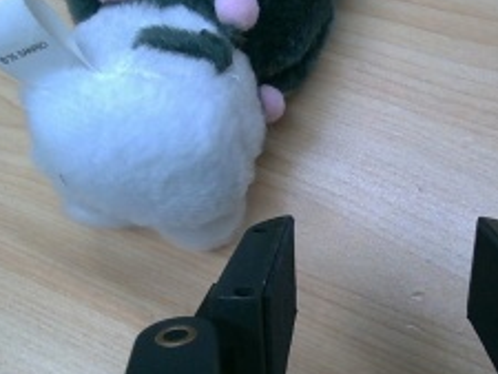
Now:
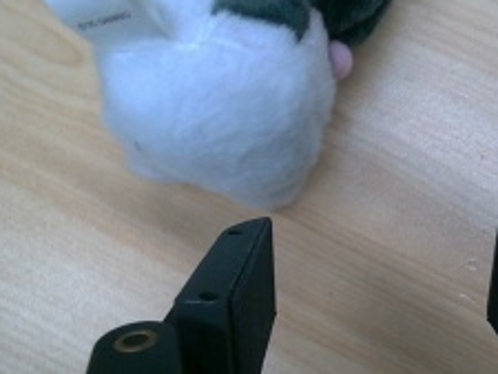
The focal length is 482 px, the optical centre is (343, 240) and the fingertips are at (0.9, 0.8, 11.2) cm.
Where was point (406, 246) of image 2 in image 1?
[350, 281]
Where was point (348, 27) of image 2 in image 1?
[278, 72]
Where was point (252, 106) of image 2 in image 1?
[171, 129]
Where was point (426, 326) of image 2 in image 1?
[375, 361]
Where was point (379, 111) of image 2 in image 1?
[317, 154]
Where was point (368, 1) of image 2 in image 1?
[294, 46]
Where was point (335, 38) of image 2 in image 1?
[265, 82]
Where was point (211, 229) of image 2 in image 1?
[151, 274]
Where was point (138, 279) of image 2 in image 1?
[75, 331]
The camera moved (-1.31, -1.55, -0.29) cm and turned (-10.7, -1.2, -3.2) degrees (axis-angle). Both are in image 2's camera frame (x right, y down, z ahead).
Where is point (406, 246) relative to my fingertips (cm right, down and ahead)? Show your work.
Same point in image 1: (350, 281)
Lens distortion: small
Without the rotation = (350, 281) rotated by (10.7, 1.2, 3.2) degrees = (360, 191)
Disparity in y = 191 - 246 = -55 px
Pixels from centre = 191 - 240 = -49 px
Depth = (focal length * move down - pixels from centre * move ahead) / disparity = (482 * (-1.55) - (-49) * (-0.29)) / (-55) = (-747.1 - 14.21) / (-55) = -761.31 / (-55) = 13.8 cm
Right of the camera = (x - centre x) * depth / focal length = (406 - 343) * 13.8 / 482 = 1.8 cm
Down from the camera = (y - centre y) * depth / focal length = (246 - 240) * 13.8 / 482 = 0.2 cm
Offset = (right, down, depth) - fingertips = (1.8, 0.2, 13.8) - (0.9, 0.8, 11.2) = (0.9, -0.6, 2.6) cm
Would the fingertips close on that exact spot? no
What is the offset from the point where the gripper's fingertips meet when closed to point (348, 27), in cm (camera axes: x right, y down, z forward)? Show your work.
Same point in image 1: (278, 72)
Lens distortion: small
Without the rotation = (278, 72) rotated by (10.7, 1.2, 3.2) degrees = (296, -40)
Disparity in y = -40 - 27 = -67 px
Pixels from centre = -40 - 240 = -280 px
Depth = (focal length * move down - pixels from centre * move ahead) / disparity = (482 * (-1.55) - (-280) * (-0.29)) / (-67) = (-747.1 - 81.2) / (-67) = -828.3 / (-67) = 12.4 cm
Right of the camera = (x - centre x) * depth / focal length = (348 - 343) * 12.4 / 482 = 0.1 cm
Down from the camera = (y - centre y) * depth / focal length = (27 - 240) * 12.4 / 482 = -5.5 cm
Offset = (right, down, depth) - fingertips = (0.1, -5.5, 12.4) - (0.9, 0.8, 11.2) = (-0.8, -6.3, 1.2) cm
Would the fingertips close on that exact spot? no
